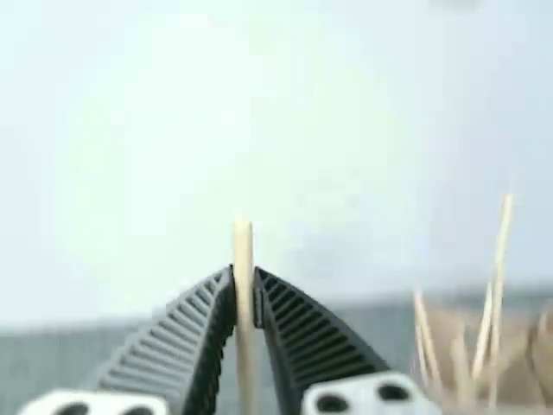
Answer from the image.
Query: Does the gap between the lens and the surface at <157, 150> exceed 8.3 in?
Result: Yes.
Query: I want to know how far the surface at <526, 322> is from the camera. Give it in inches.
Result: The depth is 16.2 in.
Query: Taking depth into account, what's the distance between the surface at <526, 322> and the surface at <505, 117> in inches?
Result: I'd say 8.8 in.
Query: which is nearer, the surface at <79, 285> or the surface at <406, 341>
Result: The surface at <406, 341> is in front.
